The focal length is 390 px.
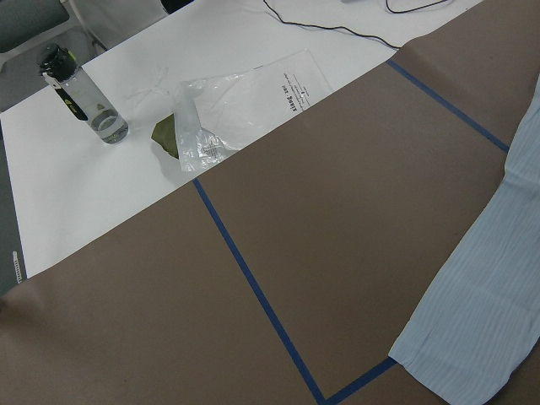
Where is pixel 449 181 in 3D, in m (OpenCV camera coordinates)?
(0.250, -0.032, 0.549)

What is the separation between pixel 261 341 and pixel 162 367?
0.137 metres

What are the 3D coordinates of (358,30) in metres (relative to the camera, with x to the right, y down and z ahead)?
(0.203, -0.404, 0.910)

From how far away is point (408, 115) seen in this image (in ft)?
2.048

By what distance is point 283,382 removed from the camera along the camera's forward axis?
471 mm

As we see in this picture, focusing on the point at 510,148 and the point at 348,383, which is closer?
the point at 348,383

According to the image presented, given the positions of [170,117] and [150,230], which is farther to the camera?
[170,117]

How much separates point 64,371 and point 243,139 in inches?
19.72

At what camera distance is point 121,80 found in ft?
3.409

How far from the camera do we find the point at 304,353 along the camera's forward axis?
1.580 ft

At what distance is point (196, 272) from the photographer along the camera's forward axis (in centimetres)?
57.5

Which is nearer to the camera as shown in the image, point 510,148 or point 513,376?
point 513,376

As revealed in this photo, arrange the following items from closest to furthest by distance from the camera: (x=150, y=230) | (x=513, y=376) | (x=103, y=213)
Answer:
(x=513, y=376), (x=150, y=230), (x=103, y=213)

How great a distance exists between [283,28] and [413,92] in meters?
0.471

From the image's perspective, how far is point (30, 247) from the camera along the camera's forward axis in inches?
32.22

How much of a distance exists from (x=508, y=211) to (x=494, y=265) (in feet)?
0.262

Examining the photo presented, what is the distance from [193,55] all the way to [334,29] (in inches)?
14.29

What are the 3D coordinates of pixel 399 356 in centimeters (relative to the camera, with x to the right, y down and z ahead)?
(14.9, 17.6, 45.4)

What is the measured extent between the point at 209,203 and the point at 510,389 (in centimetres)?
46.0

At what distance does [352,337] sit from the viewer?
0.478 metres

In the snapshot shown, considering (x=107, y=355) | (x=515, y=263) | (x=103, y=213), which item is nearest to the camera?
(x=515, y=263)

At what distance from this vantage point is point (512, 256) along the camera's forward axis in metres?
0.479

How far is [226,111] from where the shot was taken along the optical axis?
85.0cm
